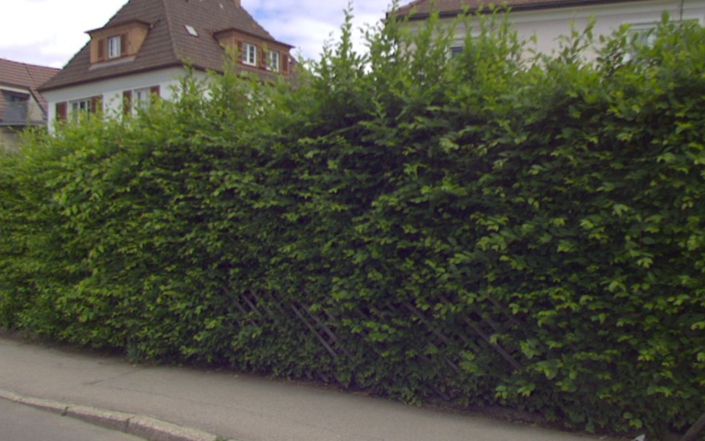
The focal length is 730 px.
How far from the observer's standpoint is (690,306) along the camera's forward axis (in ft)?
16.3

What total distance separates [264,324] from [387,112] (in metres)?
2.44

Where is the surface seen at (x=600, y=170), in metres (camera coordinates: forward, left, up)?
(5.27, -1.75, 0.35)

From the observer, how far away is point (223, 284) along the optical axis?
7.77 metres

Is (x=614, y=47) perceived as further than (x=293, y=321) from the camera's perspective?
No

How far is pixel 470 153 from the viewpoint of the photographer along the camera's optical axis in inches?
235

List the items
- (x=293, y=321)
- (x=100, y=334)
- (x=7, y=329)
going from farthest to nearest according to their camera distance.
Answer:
(x=7, y=329) → (x=100, y=334) → (x=293, y=321)

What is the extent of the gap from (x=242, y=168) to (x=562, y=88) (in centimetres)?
351

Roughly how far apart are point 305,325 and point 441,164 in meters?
2.10

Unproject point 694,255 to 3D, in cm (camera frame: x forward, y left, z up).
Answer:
(504, -230, -23)

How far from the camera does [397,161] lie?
6.33 meters

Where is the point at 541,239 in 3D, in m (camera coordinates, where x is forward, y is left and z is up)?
(5.45, -1.39, -0.14)

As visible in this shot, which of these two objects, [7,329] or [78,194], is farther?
[7,329]

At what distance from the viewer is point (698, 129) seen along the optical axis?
4855 millimetres

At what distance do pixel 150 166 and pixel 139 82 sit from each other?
22488 millimetres

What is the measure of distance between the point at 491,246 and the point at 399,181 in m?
0.95

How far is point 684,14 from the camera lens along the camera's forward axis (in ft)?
15.0

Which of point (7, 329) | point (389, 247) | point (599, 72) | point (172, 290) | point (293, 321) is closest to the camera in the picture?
point (599, 72)

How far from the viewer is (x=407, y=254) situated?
6348 mm

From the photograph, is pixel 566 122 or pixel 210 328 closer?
pixel 566 122

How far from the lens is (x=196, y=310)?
790 cm

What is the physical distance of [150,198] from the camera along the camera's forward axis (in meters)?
8.54

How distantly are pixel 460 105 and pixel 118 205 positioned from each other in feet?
15.9
